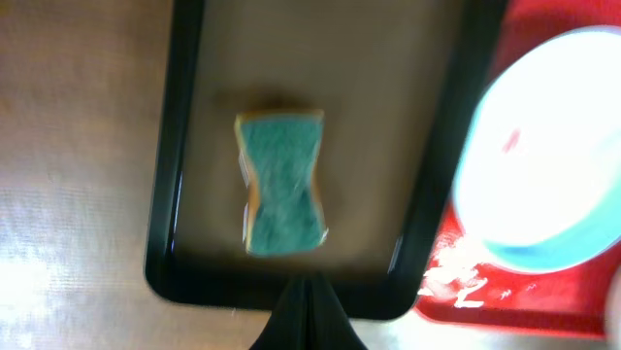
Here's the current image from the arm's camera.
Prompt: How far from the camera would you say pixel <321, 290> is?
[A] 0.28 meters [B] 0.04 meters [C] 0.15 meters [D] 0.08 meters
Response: D

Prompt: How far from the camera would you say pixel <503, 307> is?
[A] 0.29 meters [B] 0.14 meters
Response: A

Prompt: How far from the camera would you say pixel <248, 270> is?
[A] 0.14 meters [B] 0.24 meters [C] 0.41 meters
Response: B

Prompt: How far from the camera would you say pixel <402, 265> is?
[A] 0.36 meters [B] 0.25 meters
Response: B

